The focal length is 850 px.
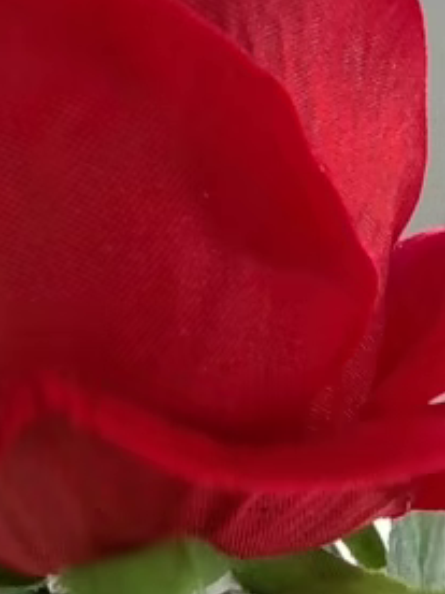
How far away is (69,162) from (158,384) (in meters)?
0.02

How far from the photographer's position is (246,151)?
0.07m

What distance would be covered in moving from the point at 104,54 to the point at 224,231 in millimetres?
18

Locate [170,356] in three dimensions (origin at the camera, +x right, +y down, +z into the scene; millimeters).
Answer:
(-5, 6, 79)

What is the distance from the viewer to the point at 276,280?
0.08m

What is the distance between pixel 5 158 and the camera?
72 mm

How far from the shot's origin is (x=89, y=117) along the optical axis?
72mm

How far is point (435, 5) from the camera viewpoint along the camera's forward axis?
322.8cm

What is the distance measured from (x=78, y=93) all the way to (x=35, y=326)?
0.069 ft

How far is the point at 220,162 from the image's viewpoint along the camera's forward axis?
74mm

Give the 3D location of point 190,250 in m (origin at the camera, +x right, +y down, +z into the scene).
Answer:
(-0.003, -0.004, 0.076)

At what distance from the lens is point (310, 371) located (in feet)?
0.27

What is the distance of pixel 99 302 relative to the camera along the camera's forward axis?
7.6 centimetres

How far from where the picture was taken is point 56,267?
0.07 meters

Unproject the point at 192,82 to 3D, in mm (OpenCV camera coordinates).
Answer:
(-3, -18, 73)
